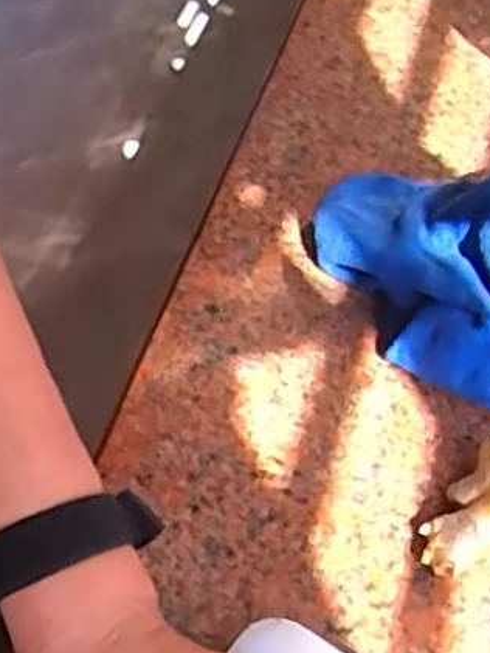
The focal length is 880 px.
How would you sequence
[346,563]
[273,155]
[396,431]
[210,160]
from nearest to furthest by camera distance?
[346,563]
[396,431]
[273,155]
[210,160]

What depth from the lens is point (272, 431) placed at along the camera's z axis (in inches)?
17.12

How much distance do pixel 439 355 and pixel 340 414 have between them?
0.06 metres

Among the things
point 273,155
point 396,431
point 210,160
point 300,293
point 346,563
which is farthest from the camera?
point 210,160

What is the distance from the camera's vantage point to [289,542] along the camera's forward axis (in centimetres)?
40.1

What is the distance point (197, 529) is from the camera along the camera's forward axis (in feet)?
1.33

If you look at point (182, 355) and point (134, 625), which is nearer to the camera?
point (134, 625)

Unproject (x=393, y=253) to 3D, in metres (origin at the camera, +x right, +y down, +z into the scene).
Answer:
(0.078, -0.038, 0.459)

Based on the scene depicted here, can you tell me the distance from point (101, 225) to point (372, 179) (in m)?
1.23

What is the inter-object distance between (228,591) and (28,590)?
0.12 metres

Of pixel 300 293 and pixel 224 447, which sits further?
pixel 300 293

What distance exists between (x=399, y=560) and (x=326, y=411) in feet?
0.28

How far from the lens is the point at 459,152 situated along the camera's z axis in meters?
0.56

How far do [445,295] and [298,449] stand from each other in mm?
107

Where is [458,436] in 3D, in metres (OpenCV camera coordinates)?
(0.106, 0.055, 0.434)

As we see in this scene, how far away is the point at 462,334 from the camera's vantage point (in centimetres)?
43.2

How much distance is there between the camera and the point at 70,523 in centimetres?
30.2

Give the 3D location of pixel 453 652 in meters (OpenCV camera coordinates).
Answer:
(0.089, 0.139, 0.370)

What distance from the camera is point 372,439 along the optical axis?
1.422ft

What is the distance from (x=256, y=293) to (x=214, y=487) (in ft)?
0.39

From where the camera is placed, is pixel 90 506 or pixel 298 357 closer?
pixel 90 506

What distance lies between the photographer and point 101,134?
1.86 m

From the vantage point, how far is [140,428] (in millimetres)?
436
